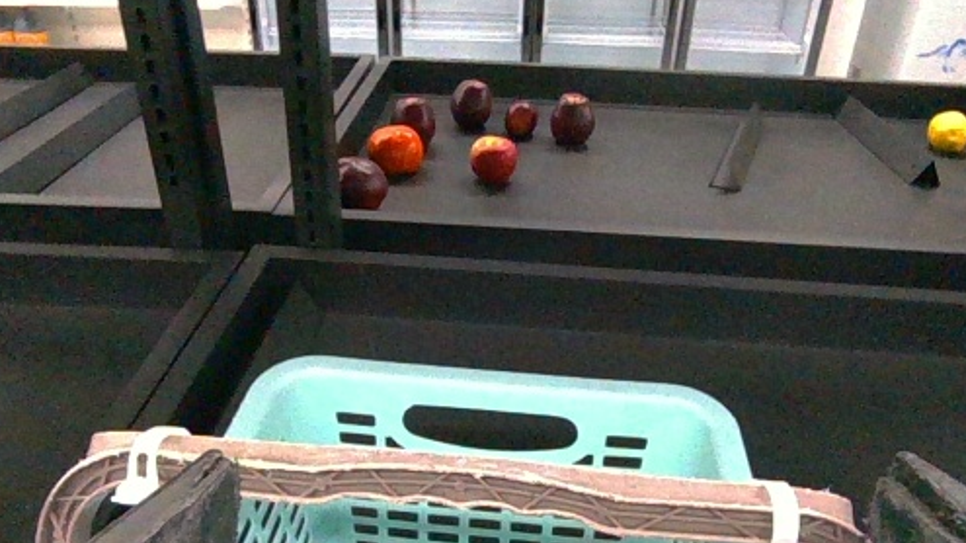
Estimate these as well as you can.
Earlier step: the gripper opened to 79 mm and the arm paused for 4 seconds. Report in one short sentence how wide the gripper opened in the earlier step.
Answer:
The gripper opened to 79 mm.
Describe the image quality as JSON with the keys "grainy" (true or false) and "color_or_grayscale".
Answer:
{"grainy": true, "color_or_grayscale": "color"}
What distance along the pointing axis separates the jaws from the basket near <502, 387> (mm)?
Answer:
309 millimetres
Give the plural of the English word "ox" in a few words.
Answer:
The plural is "oxen".
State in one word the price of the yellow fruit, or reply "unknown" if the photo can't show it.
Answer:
Unknown
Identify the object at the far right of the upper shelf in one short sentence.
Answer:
It is a round yellow fruit, possibly a lemon.
